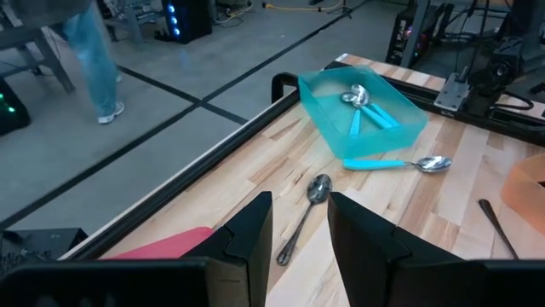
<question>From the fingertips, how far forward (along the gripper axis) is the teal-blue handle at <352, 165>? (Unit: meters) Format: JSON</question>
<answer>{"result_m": 0.372}</answer>
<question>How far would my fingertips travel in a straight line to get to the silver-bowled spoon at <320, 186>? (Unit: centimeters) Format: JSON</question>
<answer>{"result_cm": 35.8}</answer>
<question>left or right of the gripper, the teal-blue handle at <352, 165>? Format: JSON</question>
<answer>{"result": "right"}</answer>
